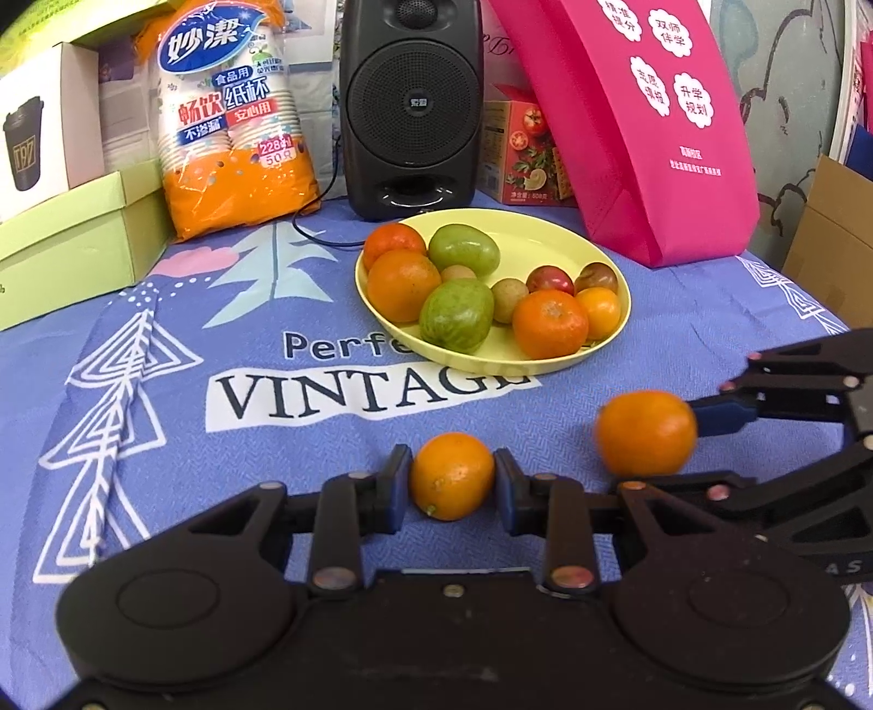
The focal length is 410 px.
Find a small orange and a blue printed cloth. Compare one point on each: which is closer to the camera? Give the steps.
Small orange: pixel (452, 475), depth ≈ 13.4 cm
Blue printed cloth: pixel (217, 327), depth ≈ 21.9 cm
Depths: 13.4 < 21.9
Closer to the camera: small orange
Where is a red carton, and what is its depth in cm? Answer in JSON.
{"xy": [523, 153], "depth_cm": 36.6}
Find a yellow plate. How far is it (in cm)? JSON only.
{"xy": [551, 240], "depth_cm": 31.7}
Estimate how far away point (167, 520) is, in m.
0.124
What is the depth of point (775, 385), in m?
0.132
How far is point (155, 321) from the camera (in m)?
0.222
